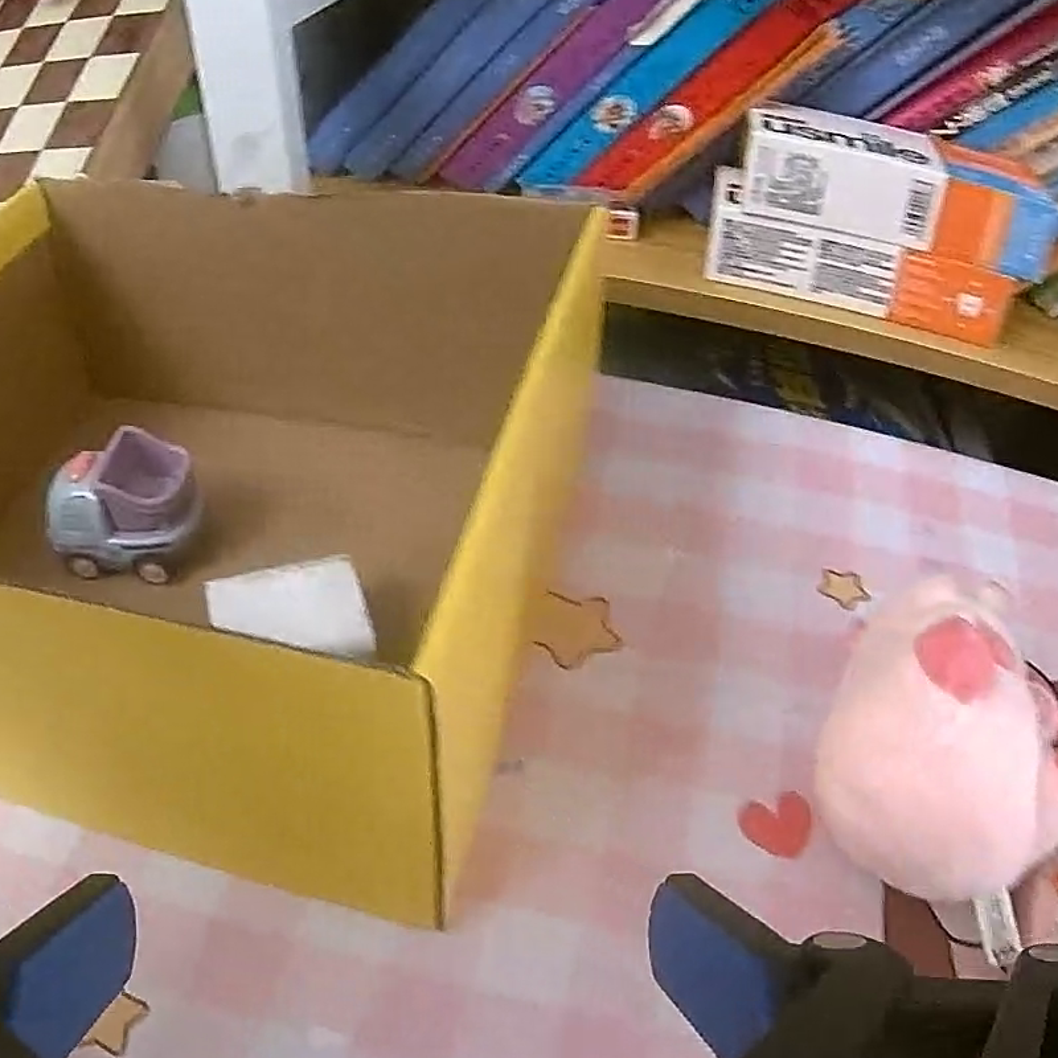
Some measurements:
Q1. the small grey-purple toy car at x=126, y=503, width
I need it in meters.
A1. Something like 0.061 meters.

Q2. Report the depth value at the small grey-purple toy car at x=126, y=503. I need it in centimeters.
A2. I'd say 34.1 centimeters.

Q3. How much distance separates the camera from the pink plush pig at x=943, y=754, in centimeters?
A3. Maybe 22.3 centimeters.

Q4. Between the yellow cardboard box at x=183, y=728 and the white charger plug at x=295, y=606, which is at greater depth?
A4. Probably the white charger plug.

